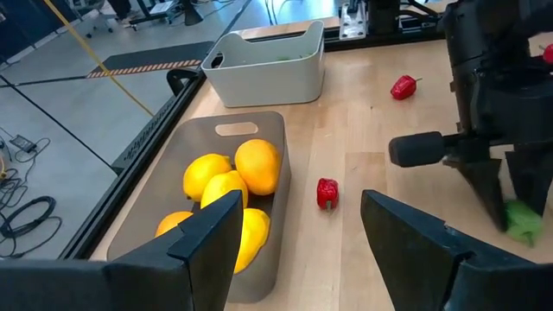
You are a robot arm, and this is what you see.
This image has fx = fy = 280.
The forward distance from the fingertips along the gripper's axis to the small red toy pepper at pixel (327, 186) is 181 mm.
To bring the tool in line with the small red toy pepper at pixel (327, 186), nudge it right.
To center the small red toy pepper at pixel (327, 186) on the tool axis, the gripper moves 41 mm to the right and 77 mm down.
